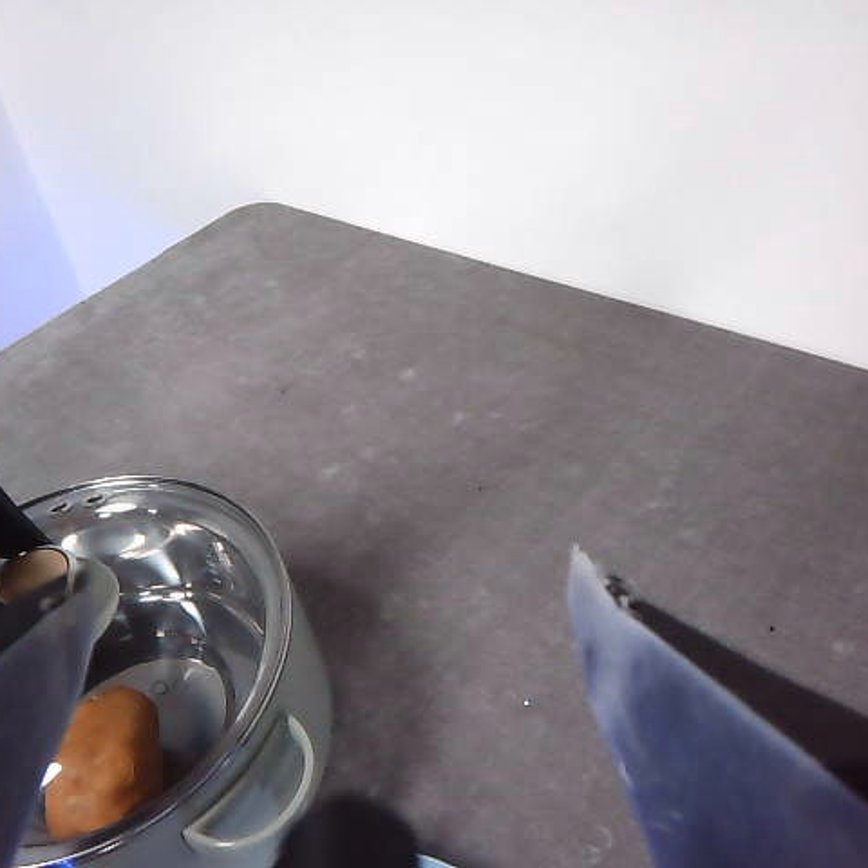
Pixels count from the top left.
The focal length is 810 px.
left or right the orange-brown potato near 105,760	Left
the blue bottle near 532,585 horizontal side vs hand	No blue bottle in view
